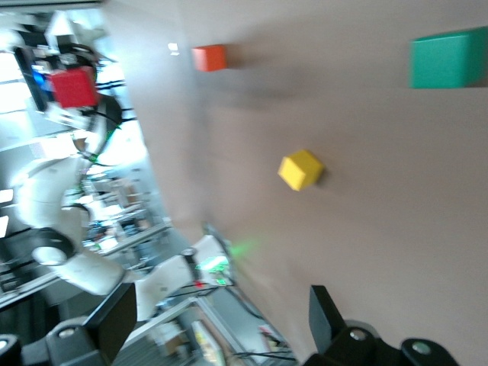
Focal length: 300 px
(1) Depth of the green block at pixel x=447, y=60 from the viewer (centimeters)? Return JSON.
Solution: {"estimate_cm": 26.7}
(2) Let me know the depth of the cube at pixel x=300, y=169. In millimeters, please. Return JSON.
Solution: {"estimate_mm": 514}
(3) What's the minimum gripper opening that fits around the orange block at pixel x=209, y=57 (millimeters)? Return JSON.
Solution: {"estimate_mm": 69}
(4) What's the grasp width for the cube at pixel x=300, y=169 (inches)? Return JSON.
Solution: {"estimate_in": 2.7}
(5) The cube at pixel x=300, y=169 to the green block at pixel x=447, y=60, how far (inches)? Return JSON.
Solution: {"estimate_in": 10.9}
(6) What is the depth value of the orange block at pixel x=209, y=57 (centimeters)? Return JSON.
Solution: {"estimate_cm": 62.9}
